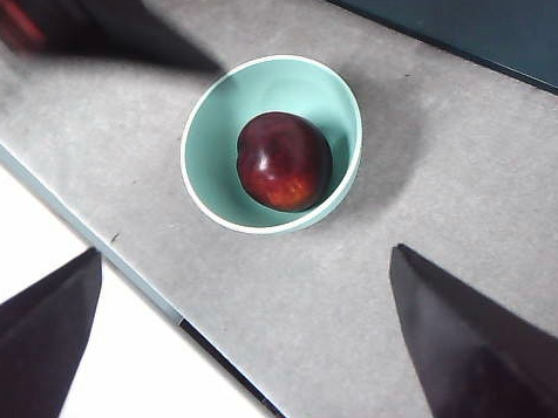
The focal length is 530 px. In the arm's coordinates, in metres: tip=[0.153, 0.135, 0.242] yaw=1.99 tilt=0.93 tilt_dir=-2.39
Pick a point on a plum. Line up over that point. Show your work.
Plum: pixel (283, 159)
Going straight down, the gripper lands at: (400, 357)
Offset right in the picture ≈ -0.045 m
Offset up in the picture ≈ 0.105 m
Picture right, in the arm's axes = (cos(yaw), sin(yaw)) = (cos(1.99), sin(1.99)) = (-0.407, 0.913)
Picture up, in the arm's axes = (-sin(yaw), cos(yaw)) = (-0.913, -0.407)
Move = offset right × picture right + offset up × picture up = -0.045 × (-0.407, 0.913) + 0.105 × (-0.913, -0.407) = (-0.078, -0.084) m
Goal = tip + move = (0.153, 0.135) + (-0.078, -0.084) = (0.075, 0.051) m
Distance to move = √((-0.078)² + (-0.084)²) = 0.115 m
Lined up already (within 0.02 m)? 0.115 ≥ 0.02, so no
